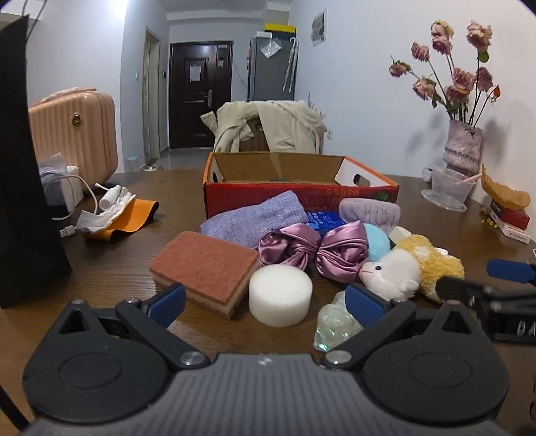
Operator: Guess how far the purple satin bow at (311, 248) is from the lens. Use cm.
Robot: 27.1 centimeters
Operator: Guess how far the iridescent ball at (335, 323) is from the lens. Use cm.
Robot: 17.7 centimeters
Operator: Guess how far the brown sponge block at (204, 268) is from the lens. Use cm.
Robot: 23.2 centimeters
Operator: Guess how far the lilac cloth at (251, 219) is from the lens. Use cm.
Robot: 30.6 centimeters
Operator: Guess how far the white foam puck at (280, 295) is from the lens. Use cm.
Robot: 21.0 centimeters
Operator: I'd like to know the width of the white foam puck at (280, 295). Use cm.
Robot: 5.6 centimeters
